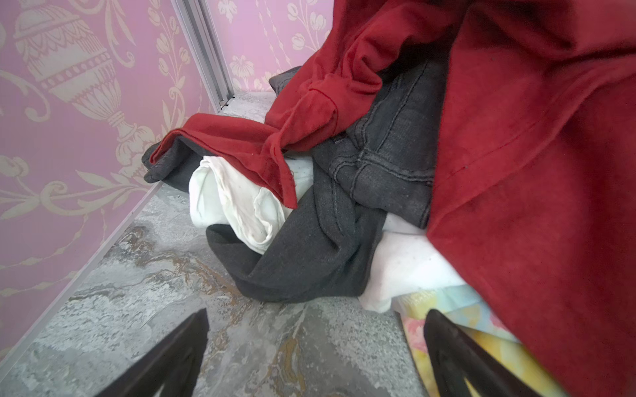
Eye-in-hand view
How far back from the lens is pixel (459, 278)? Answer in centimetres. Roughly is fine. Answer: 12 centimetres.
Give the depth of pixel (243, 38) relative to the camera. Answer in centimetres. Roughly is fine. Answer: 40 centimetres.
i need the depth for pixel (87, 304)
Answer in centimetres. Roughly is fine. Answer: 18 centimetres.
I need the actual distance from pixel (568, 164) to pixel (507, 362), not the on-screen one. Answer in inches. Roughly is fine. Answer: 4 inches.
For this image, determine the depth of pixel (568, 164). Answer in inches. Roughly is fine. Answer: 4 inches.
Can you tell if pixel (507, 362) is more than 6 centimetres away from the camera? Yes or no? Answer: Yes.
